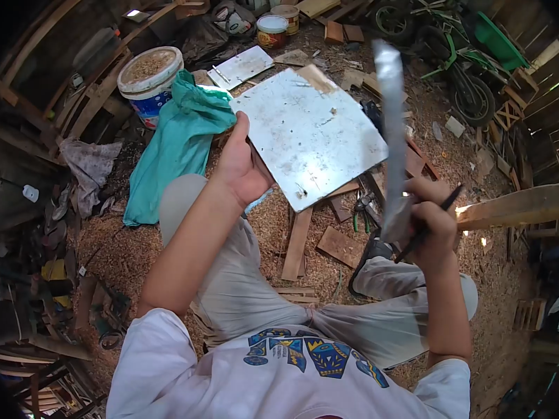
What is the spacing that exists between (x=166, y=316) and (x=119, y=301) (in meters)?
0.782

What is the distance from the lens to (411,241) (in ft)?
0.697

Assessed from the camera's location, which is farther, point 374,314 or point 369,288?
point 369,288

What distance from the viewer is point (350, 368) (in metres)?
0.231

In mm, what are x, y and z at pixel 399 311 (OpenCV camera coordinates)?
(255, 218, 368)

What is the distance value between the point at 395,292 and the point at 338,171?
0.438 m

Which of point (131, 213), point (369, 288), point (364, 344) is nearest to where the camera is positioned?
point (364, 344)

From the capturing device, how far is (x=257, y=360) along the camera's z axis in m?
0.245

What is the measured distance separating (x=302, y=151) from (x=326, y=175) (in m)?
0.050

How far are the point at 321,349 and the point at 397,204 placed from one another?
255mm

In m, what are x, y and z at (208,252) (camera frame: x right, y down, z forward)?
(-0.104, 0.062, 0.297)

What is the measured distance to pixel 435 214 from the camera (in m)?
0.158

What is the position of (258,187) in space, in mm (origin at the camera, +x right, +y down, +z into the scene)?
(-30, -31, 300)

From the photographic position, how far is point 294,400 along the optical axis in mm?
155

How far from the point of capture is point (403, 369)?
64.0 centimetres

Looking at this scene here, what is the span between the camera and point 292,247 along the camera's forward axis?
777 mm

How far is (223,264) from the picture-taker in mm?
366

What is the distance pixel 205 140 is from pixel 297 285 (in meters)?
0.649

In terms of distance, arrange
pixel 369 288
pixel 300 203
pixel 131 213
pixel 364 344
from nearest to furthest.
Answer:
pixel 300 203 < pixel 364 344 < pixel 369 288 < pixel 131 213

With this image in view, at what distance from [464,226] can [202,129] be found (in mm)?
1123

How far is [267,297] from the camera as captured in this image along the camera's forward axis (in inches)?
17.52

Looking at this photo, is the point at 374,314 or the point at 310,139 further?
the point at 374,314
